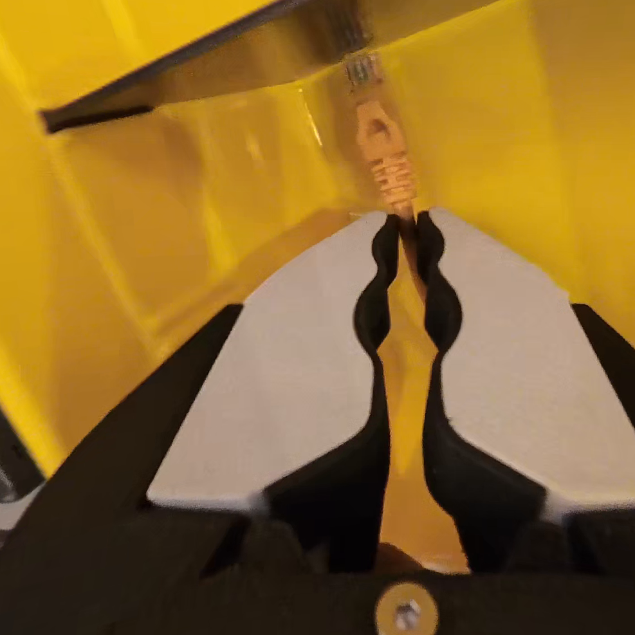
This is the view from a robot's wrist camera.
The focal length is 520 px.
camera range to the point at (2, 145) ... 4 in
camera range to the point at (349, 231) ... 5 in
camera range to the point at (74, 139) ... 4 in
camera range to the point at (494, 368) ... 3 in
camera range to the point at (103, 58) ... 4 in
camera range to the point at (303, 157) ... 6 in
